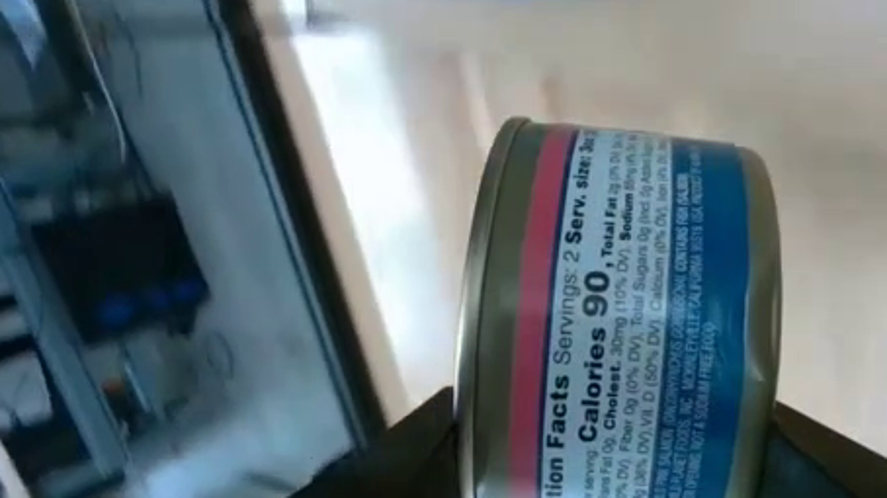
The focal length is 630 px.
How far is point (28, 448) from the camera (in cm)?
272.8
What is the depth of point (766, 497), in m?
0.09
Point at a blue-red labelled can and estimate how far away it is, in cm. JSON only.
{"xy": [620, 340], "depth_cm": 9.0}
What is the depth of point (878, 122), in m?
0.19
